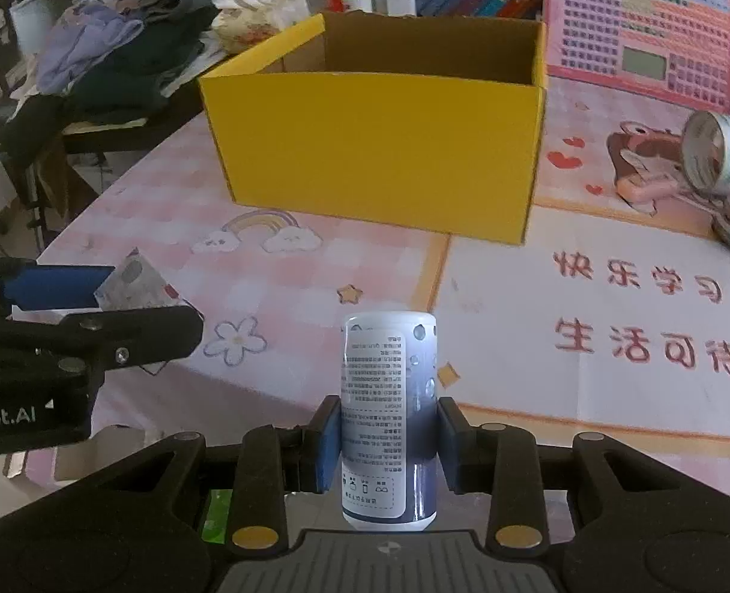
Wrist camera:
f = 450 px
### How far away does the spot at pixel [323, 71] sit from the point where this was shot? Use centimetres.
~45.4 centimetres

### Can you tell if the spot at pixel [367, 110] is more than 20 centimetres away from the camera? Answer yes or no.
Yes

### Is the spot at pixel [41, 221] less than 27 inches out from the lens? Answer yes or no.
No

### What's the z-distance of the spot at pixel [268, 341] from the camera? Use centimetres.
~26.5 centimetres

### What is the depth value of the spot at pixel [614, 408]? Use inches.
~8.3 inches

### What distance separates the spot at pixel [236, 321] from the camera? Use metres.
~0.278 metres

